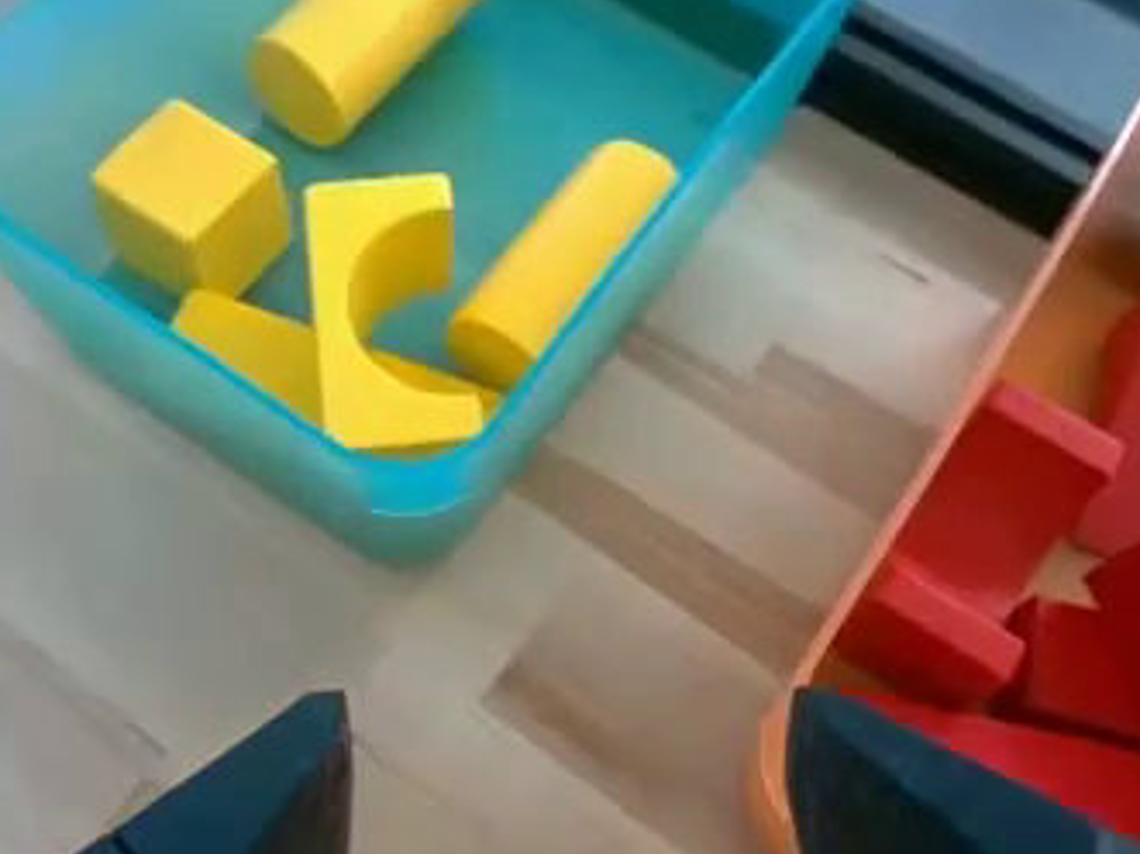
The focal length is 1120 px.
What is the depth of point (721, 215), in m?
0.284
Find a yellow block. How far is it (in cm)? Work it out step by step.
Pixel: (566, 249)
Edges: (468, 373), (643, 147)
Span in pixels = √((643 - 468)² + (373 - 147)²) = 286 px
Physical span ≈ 6.5 cm
Depth = focal length × physical span / span in pixels = 1120 × 6.5 / 286 = 25.5 cm
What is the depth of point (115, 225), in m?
0.251
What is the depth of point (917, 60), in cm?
28.0
